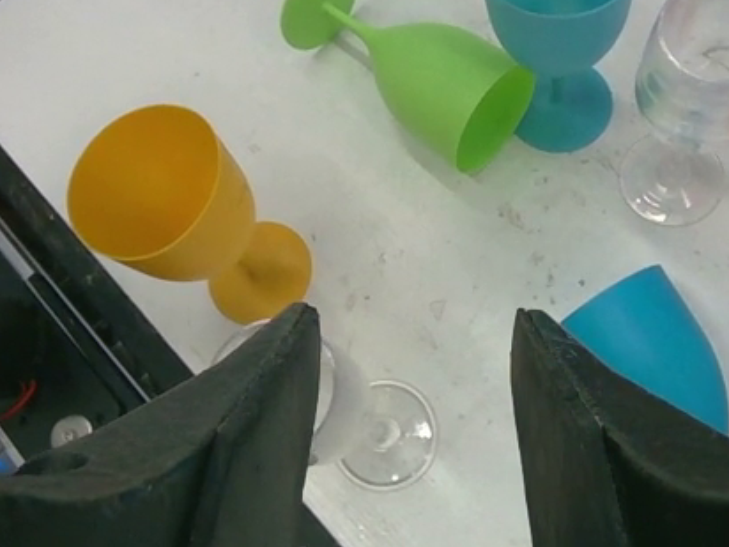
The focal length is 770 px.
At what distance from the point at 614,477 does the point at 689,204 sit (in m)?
0.465

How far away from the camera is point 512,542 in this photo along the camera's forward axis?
1.510ft

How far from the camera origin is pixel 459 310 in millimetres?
507

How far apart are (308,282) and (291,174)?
0.084 metres

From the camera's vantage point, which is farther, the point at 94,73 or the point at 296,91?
the point at 94,73

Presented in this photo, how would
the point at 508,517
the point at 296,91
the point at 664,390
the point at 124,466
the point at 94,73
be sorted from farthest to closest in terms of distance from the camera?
the point at 94,73, the point at 296,91, the point at 508,517, the point at 664,390, the point at 124,466

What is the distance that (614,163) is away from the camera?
0.509 meters

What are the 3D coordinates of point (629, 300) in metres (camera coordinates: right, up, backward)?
(0.143, -0.014, -0.406)

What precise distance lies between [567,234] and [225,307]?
0.783 ft

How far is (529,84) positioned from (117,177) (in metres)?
0.267

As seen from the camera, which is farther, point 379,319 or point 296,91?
point 296,91

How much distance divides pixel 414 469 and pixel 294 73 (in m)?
0.305

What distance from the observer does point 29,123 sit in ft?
2.071

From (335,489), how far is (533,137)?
0.269 metres

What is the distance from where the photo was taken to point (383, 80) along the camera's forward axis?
514 millimetres

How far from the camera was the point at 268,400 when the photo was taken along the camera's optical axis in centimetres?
10.1

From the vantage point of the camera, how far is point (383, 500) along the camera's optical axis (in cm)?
48.5

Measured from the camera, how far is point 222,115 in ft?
1.941

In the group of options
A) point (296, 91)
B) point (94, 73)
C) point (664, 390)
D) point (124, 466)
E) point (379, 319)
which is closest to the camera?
point (124, 466)

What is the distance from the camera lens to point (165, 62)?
617 mm

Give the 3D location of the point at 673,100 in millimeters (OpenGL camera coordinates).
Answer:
(147, 82, -349)

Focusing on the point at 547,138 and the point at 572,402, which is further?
the point at 547,138

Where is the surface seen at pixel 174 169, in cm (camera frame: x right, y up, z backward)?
(-10.5, 5.9, -43.6)
